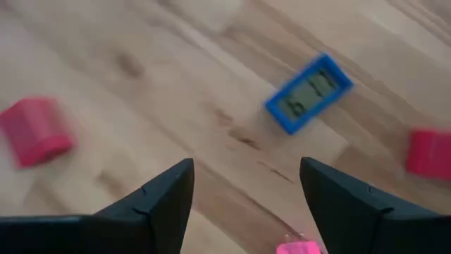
### How much lateral travel brings the tool tip in line with the red block near (38, 137) (centimetres)? Leave out the unit. Use signs: + is right.
-18.7

### Along the approach direction, how far is the red block near (38, 137) past the fingertips (centimetres)? Leave out the unit.
9.5

